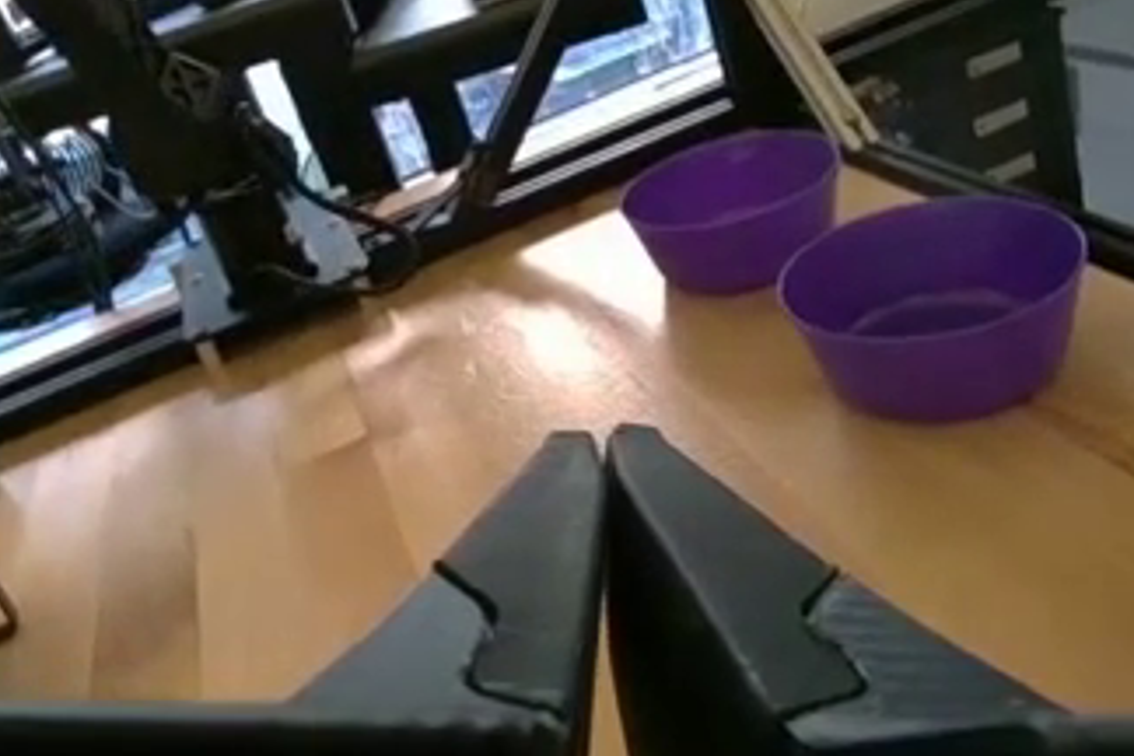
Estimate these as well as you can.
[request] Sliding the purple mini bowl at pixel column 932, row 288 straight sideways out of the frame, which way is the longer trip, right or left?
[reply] left
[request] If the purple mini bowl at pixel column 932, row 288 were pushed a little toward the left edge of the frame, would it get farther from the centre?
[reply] no
